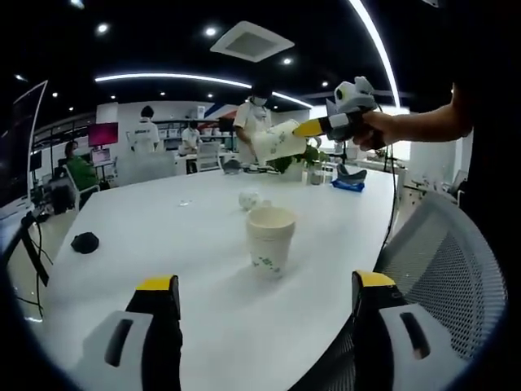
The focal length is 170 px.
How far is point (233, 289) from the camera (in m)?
0.23
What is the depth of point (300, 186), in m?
0.84
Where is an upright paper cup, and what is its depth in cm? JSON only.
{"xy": [269, 239], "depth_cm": 22.2}
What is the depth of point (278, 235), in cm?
22.1
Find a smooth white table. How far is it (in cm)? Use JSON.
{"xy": [122, 244], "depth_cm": 29.9}
